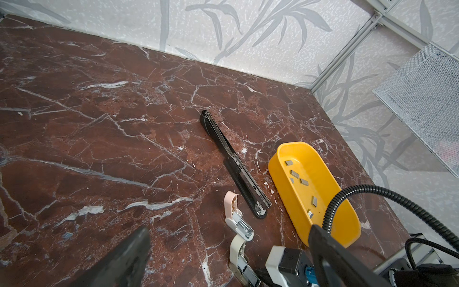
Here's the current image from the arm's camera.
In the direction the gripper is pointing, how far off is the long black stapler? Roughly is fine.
Around 8 in forward.

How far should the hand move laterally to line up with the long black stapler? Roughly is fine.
Approximately 3 in right.

